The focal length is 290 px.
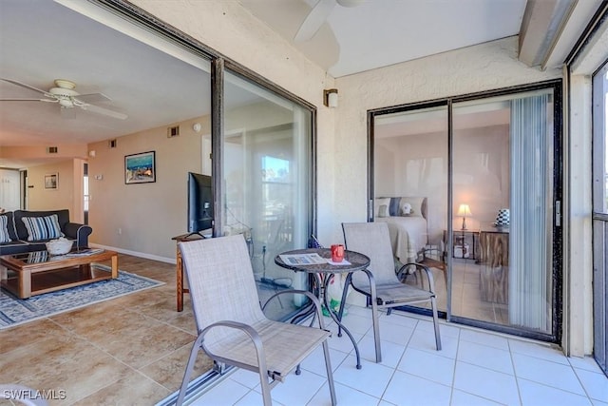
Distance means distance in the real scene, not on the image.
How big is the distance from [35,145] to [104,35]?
21.4 feet

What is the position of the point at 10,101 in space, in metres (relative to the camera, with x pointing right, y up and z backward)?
(-3.87, 1.34, -3.84)

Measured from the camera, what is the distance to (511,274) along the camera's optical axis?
2574 mm

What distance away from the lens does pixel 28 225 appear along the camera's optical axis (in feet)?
16.4

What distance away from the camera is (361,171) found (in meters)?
3.18

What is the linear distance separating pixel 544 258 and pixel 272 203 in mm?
2371

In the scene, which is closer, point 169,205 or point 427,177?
point 427,177

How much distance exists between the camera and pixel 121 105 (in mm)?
4145

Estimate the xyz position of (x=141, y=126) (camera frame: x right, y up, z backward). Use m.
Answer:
(-2.99, 1.40, -5.33)

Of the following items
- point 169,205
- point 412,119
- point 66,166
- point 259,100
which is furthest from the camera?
point 66,166

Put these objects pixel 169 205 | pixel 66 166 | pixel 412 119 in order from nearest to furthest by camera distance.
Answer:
pixel 412 119 → pixel 169 205 → pixel 66 166

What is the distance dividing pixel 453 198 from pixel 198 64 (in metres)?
2.46

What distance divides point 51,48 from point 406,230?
12.4 feet

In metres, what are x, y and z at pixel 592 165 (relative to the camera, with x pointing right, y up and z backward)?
(2.12, 0.27, -2.13)

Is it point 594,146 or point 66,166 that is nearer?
point 594,146

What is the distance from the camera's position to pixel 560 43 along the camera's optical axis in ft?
6.25

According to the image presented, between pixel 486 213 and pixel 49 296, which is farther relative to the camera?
pixel 49 296

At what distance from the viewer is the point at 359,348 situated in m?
2.25

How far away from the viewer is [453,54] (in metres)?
2.69

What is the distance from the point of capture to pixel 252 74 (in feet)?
7.38

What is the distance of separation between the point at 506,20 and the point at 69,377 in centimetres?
401

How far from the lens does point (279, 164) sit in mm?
2740

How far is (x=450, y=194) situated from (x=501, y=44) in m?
1.34
